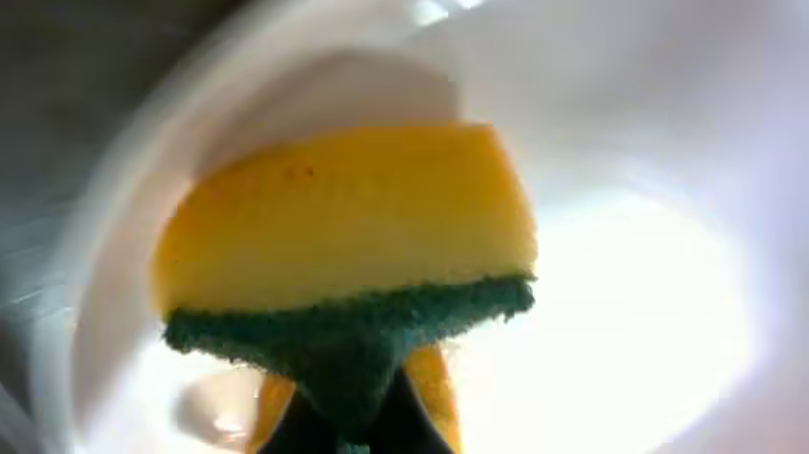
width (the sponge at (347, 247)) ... 40 mm
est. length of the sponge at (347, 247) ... 57 mm
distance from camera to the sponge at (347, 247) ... 69 mm
